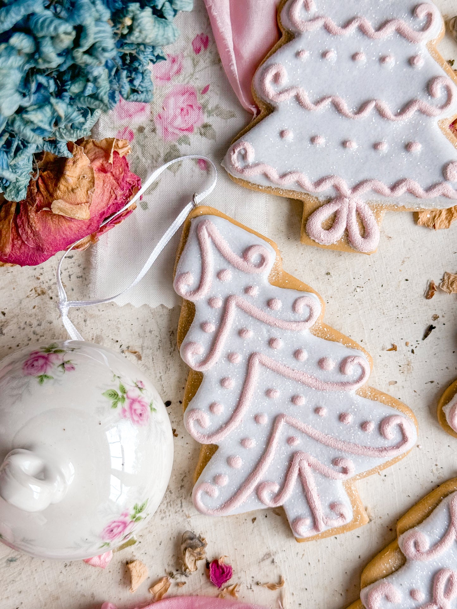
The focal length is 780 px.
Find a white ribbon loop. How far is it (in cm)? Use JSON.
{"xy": [154, 253], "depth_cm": 25.6}
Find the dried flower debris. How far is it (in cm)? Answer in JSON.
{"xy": [192, 551], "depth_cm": 26.0}
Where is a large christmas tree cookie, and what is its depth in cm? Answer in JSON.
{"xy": [274, 387], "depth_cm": 25.1}
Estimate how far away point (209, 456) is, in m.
0.257
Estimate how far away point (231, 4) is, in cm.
25.3
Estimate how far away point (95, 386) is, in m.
0.223
